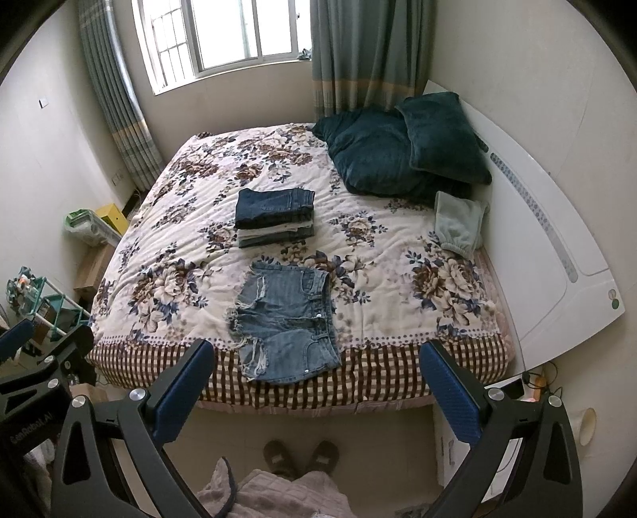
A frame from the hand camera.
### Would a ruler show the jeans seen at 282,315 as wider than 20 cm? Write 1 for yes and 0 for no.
1

